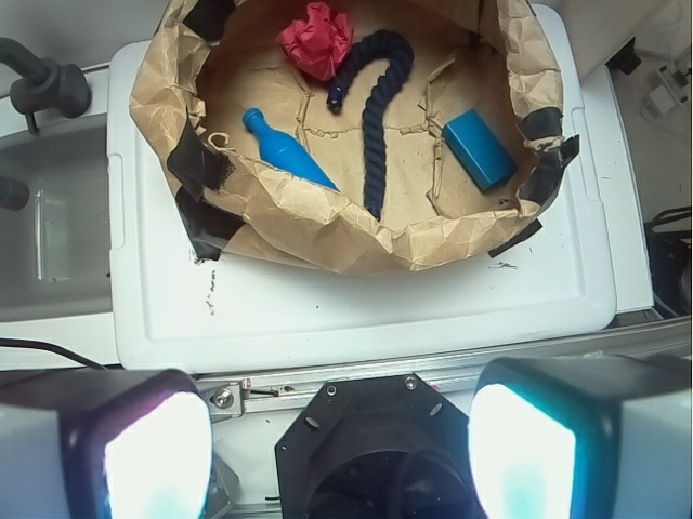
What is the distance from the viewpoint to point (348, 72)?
0.938 feet

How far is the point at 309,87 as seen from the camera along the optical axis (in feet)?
0.96

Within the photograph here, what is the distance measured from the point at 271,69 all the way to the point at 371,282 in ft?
0.65

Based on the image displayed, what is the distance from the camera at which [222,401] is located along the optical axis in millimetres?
298

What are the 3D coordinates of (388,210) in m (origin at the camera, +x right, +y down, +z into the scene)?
(0.047, -0.043, 0.285)

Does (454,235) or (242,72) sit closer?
(454,235)

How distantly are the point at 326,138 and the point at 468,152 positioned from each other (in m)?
0.11

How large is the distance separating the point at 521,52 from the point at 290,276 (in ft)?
0.73

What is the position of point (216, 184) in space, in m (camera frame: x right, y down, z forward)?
(-0.067, -0.048, 0.212)

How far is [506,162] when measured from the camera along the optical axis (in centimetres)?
26.8

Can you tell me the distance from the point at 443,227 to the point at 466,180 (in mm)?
103

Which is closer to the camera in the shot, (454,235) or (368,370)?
(454,235)

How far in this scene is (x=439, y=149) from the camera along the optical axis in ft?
0.93

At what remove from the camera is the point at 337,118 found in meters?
0.29

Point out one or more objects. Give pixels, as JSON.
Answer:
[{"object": "red paper", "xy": [315, 40]}]

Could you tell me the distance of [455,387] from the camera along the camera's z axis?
293 millimetres

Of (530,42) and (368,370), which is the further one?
(368,370)

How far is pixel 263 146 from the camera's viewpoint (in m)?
0.28
